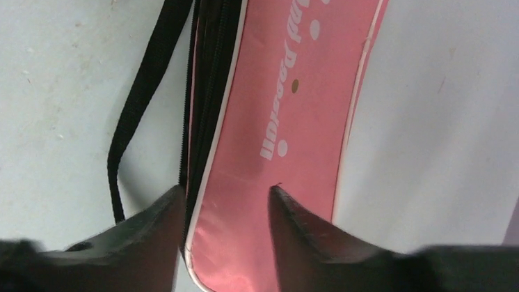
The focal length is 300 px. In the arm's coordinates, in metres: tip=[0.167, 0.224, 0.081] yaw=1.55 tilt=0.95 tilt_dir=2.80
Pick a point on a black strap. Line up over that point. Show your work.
Black strap: at (173, 17)
Where the gripper would land: (215, 190)
Error right in the picture ≈ -0.006 m
Error up in the picture ≈ 0.120 m
Picture right, in the arm's axes = (cos(yaw), sin(yaw)) = (cos(1.55), sin(1.55)) = (0.021, 1.000)
Picture up, in the arm's axes = (-sin(yaw), cos(yaw)) = (-1.000, 0.021)
Move = error right · picture right + error up · picture up = -0.006 · (0.021, 1.000) + 0.120 · (-1.000, 0.021) = (-0.120, -0.003) m
Target = tip + move = (0.167, 0.224) + (-0.120, -0.003) = (0.047, 0.221) m
Length of the move = √((-0.120)² + (-0.003)²) = 0.120 m
Lined up already (within 0.02 m)? 0.120 ≥ 0.02, so no
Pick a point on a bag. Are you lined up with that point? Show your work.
Bag: at (280, 45)
Where the gripper would land: (215, 190)
Error right in the picture ≈ 0.039 m
Error up in the picture ≈ 0.082 m
Picture right, in the arm's axes = (cos(yaw), sin(yaw)) = (cos(1.55), sin(1.55)) = (0.021, 1.000)
Picture up, in the arm's axes = (-sin(yaw), cos(yaw)) = (-1.000, 0.021)
Move = error right · picture right + error up · picture up = 0.039 · (0.021, 1.000) + 0.082 · (-1.000, 0.021) = (-0.081, 0.041) m
Target = tip + move = (0.167, 0.224) + (-0.081, 0.041) = (0.086, 0.265) m
Length of the move = √((-0.081)² + 0.041²) = 0.091 m
Lined up (within 0.02 m)? 0.091 ≥ 0.02, so no
